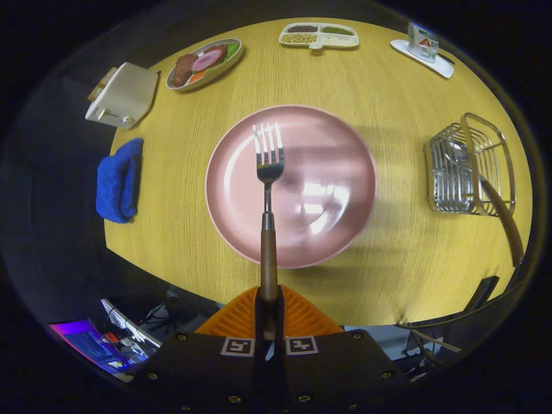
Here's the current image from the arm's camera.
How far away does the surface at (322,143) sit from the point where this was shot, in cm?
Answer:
About 20.3 centimetres from the camera.
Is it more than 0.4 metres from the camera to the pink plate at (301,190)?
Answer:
No
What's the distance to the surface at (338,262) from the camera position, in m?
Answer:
I'd say 0.200 metres.
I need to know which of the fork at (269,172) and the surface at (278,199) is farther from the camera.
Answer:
The surface at (278,199), it's more distant.
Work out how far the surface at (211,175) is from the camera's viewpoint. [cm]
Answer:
22.5 centimetres.
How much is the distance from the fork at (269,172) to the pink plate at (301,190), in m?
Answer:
Close to 0.064 metres.
